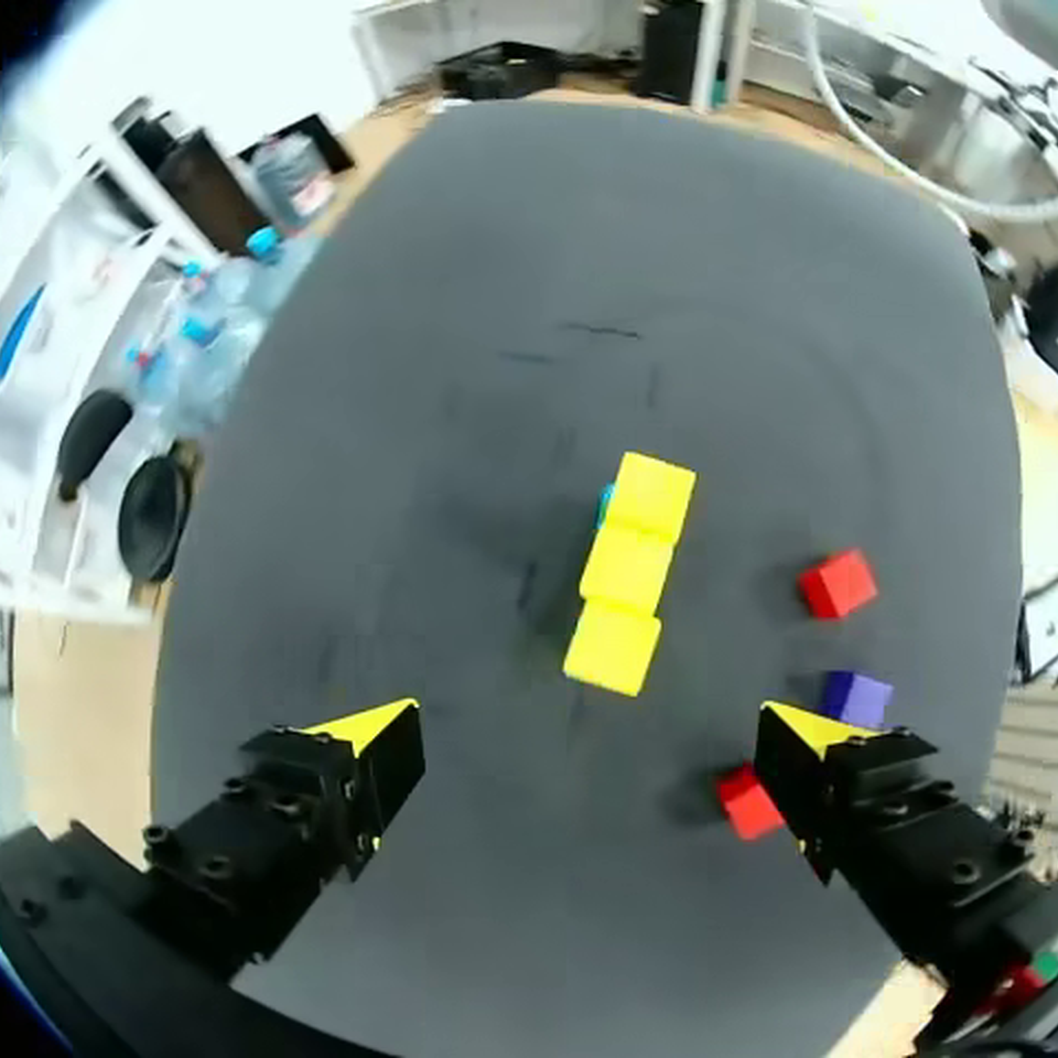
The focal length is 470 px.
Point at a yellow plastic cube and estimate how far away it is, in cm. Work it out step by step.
Location: (627, 567)
Endpoints: (588, 558), (665, 578)
Span in the image = √((665 − 588)² + (578 − 558)²) = 80 px
Physical span ≈ 3.1 cm
Depth = focal length × physical span ÷ span in the image = 470 × 3.1 ÷ 80 = 18.2 cm
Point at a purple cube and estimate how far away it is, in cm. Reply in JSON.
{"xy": [854, 699], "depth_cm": 21.8}
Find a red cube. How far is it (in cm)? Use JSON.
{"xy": [838, 585], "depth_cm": 23.2}
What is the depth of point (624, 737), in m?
0.248
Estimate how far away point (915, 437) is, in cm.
28.1
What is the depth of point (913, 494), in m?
0.272
